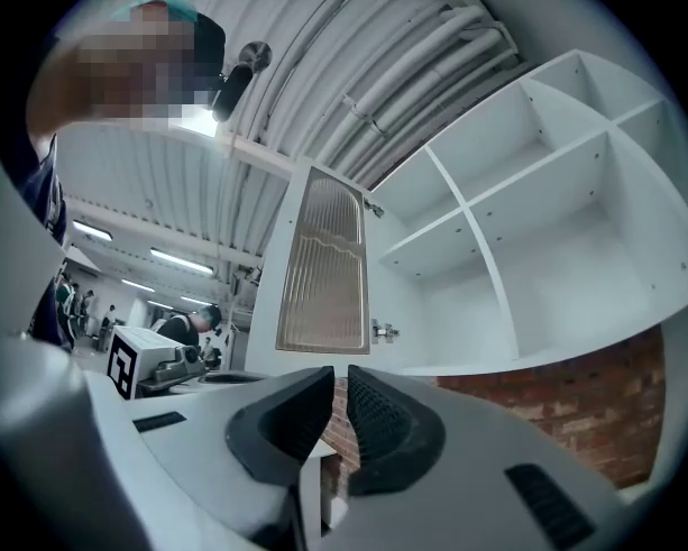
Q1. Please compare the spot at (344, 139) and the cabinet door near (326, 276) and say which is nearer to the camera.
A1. cabinet door near (326, 276)

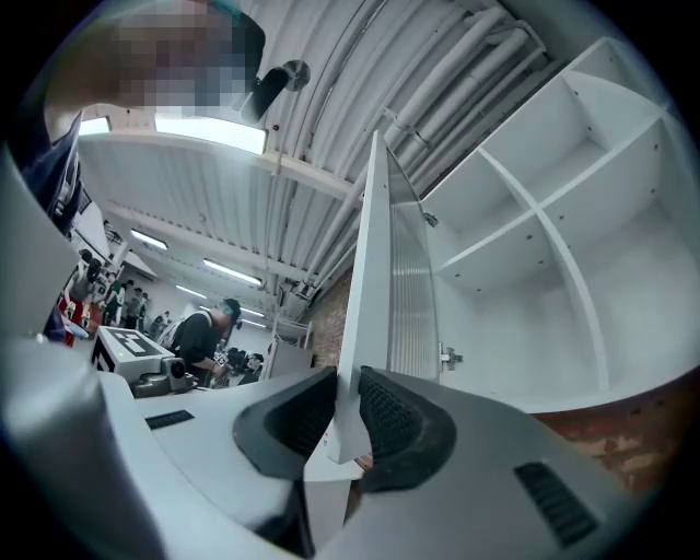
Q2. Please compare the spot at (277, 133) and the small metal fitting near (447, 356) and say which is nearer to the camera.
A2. small metal fitting near (447, 356)

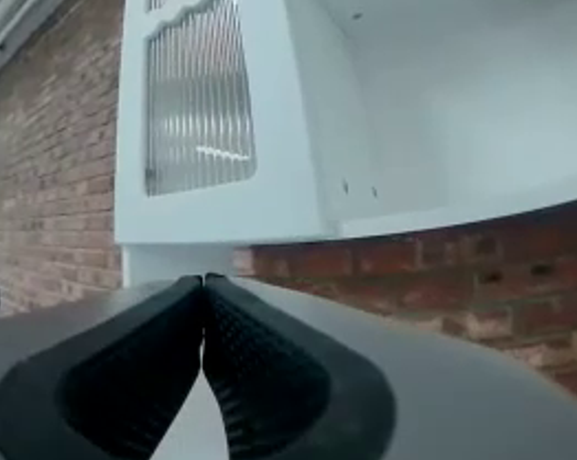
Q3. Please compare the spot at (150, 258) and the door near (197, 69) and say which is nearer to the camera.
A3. door near (197, 69)

